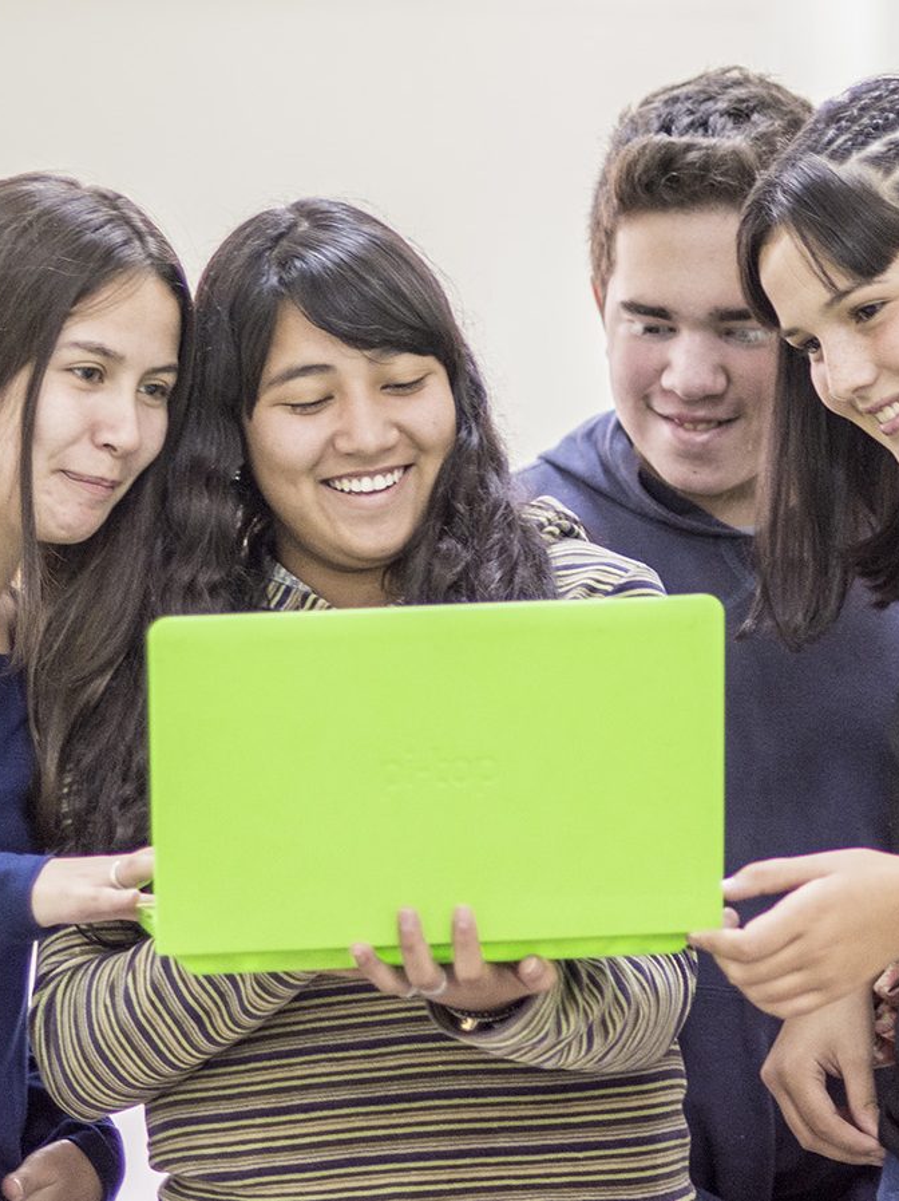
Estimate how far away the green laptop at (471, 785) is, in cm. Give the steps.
Edges: (151, 796), (723, 774)
Real size: about 33.4 cm
Size in the image = sqrt((723 - 151)^2 + (796 - 774)^2) = 572 px
Focal length: about 4080 px
Depth = focal length * real size / size in the image = 4080 * 33.4 / 572 = 238.2 cm
